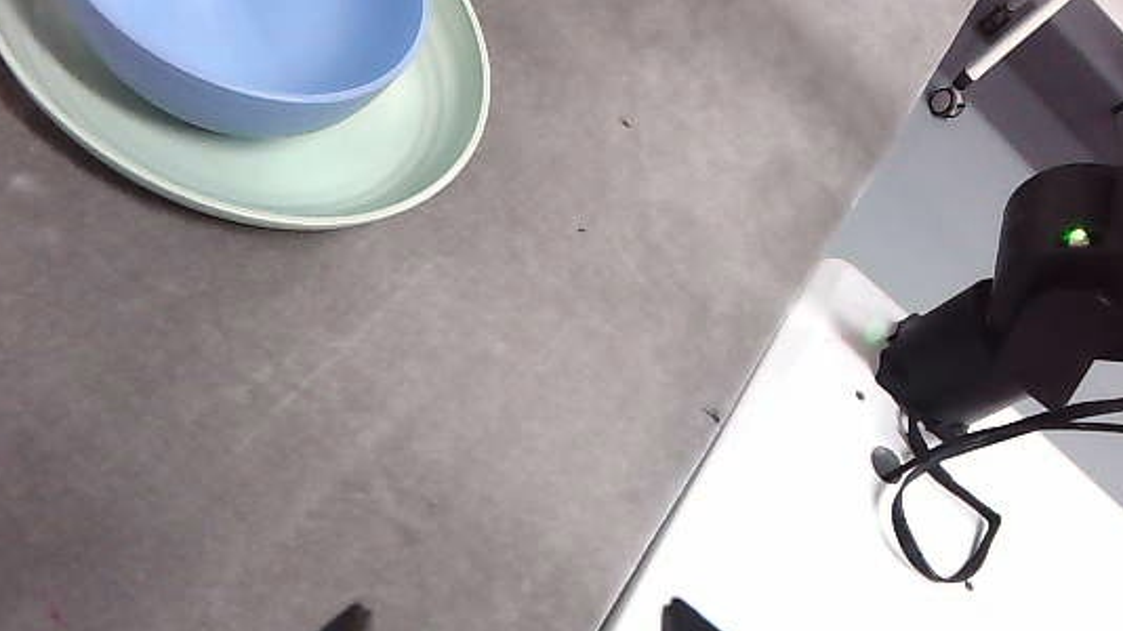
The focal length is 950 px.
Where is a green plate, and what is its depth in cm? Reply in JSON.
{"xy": [381, 163], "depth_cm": 40.2}
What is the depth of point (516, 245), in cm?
42.5
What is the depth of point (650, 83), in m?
0.51
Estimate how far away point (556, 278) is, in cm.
42.8
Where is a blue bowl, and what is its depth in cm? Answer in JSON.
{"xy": [259, 15], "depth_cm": 39.7}
